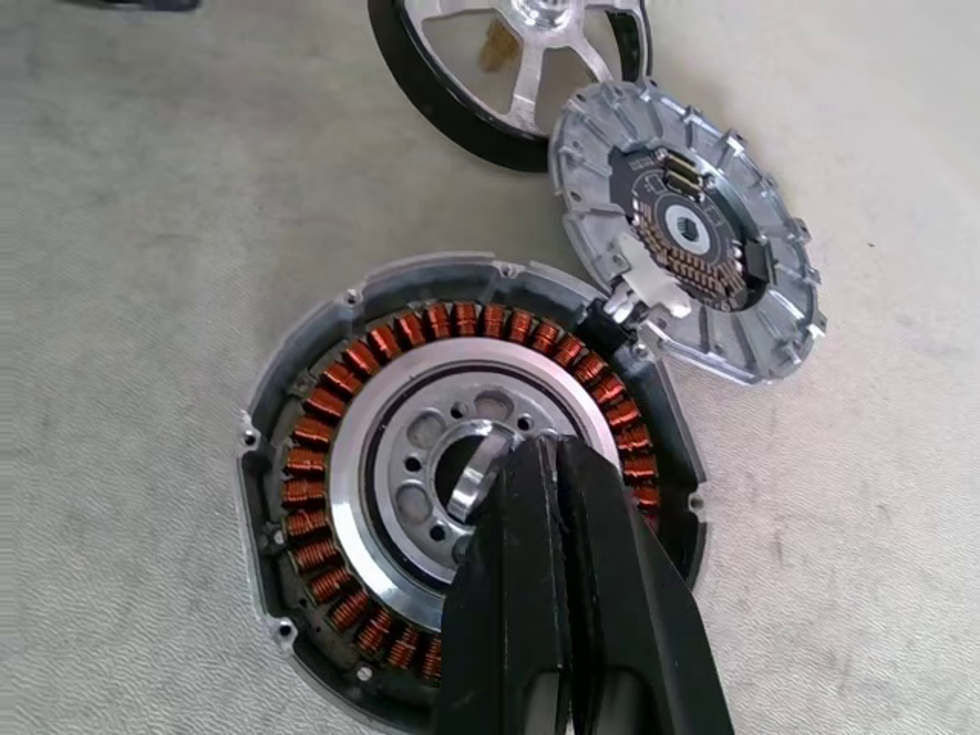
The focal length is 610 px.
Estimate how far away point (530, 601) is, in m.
0.063
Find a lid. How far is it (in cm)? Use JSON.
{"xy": [692, 244], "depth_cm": 16.2}
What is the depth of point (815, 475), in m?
0.160
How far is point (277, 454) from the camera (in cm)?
11.5
